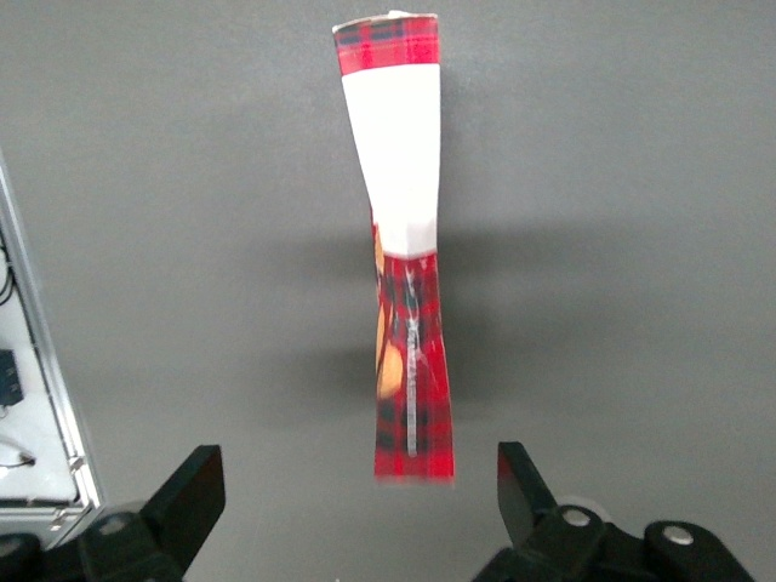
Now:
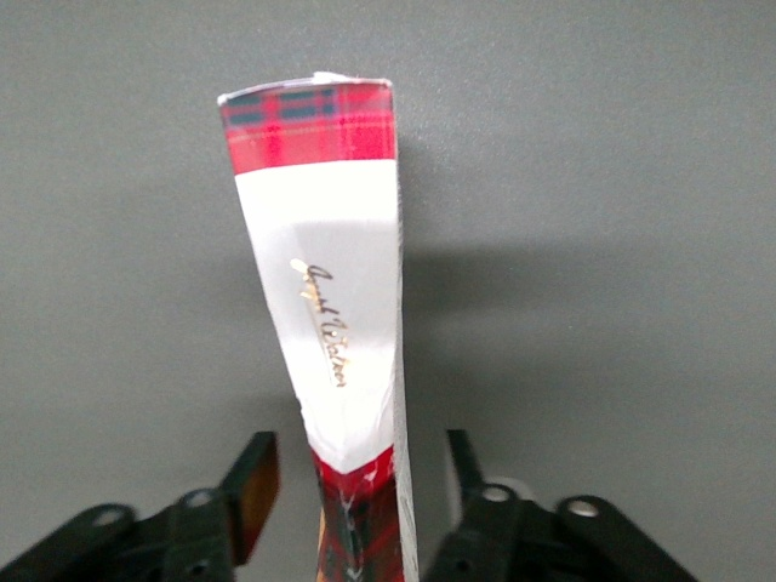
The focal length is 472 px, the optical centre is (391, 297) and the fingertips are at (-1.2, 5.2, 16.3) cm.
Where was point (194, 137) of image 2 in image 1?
[280, 69]
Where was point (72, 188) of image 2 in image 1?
[188, 111]
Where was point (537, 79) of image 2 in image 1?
[537, 17]
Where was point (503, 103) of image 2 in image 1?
[511, 37]
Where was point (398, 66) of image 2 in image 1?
[432, 9]
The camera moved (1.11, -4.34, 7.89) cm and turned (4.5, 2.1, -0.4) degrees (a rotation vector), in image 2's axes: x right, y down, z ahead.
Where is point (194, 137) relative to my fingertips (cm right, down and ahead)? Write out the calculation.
In image 1: (280, 69)
Lens distortion: small
With the camera's turn undone = (280, 69) rotated by (-4.5, -2.1, 0.4) degrees = (267, 111)
Disparity in x = 267 - 194 = 73 px
Pixels from centre = 267 - 391 = -124 px
Depth = (focal length * move right - pixels from centre * move ahead) / disparity = (472 * 1.11 - (-124) * 7.89) / 73 = (523.92 - (-978.36)) / 73 = 1502.28 / 73 = 20.6 cm
Right of the camera = (x - centre x) * depth / focal length = (194 - 391) * 20.6 / 472 = -8.6 cm
Down from the camera = (y - centre y) * depth / focal length = (137 - 297) * 20.6 / 472 = -7.0 cm
Offset = (right, down, depth) - fingertips = (-8.6, -7.0, 20.6) - (-1.2, 5.2, 16.3) = (-7.4, -12.2, 4.3) cm
Between the fingers? no
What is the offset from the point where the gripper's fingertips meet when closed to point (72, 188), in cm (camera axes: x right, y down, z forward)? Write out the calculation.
In image 1: (188, 111)
Lens distortion: small
With the camera's turn undone = (188, 111) rotated by (-4.5, -2.1, 0.4) degrees = (174, 149)
Disparity in x = 174 - 72 = 102 px
Pixels from centre = 174 - 391 = -217 px
Depth = (focal length * move right - pixels from centre * move ahead) / disparity = (472 * 1.11 - (-217) * 7.89) / 102 = (523.92 - (-1712.13)) / 102 = 2236.05 / 102 = 21.9 cm
Right of the camera: about -15.0 cm
Down from the camera: about -5.1 cm
Offset = (right, down, depth) - fingertips = (-15.0, -5.1, 21.9) - (-1.2, 5.2, 16.3) = (-13.8, -10.3, 5.6) cm
Between the fingers? no
